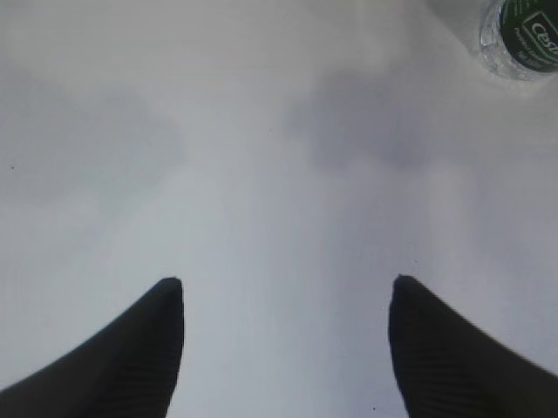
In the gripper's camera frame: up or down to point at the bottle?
up
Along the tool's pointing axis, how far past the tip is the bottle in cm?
16.5
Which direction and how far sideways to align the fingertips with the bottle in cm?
right: 13.4
